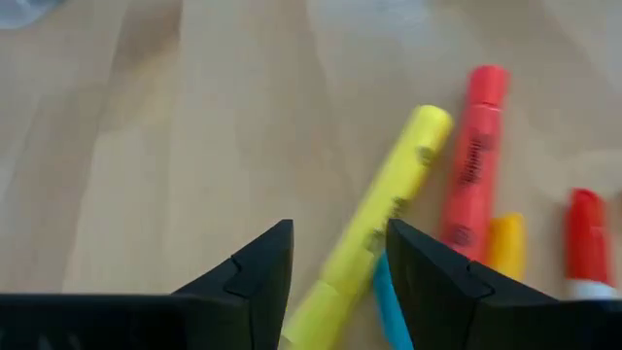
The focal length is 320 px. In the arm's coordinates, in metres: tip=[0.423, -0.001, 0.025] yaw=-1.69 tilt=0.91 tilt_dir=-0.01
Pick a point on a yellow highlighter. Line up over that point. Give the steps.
Yellow highlighter: at (390, 210)
Where the gripper would land: (346, 249)
Error right in the picture ≈ 0.019 m
Error up in the picture ≈ 0.015 m
Picture right, in the arm's axes = (cos(yaw), sin(yaw)) = (cos(-1.69), sin(-1.69)) = (-0.119, -0.993)
Picture up, in the arm's axes = (-sin(yaw), cos(yaw)) = (0.993, -0.119)
Move = error right * picture right + error up * picture up = 0.019 * (-0.119, -0.993) + 0.015 * (0.993, -0.119) = (0.013, -0.021) m
New position = tip + move = (0.423, -0.001) + (0.013, -0.021) = (0.436, -0.022) m
Length of the move = sqrt(0.013^2 + (-0.021)^2) = 0.025 m
Lined up to begin with (within 0.02 m)? 0.025 >= 0.02, so no
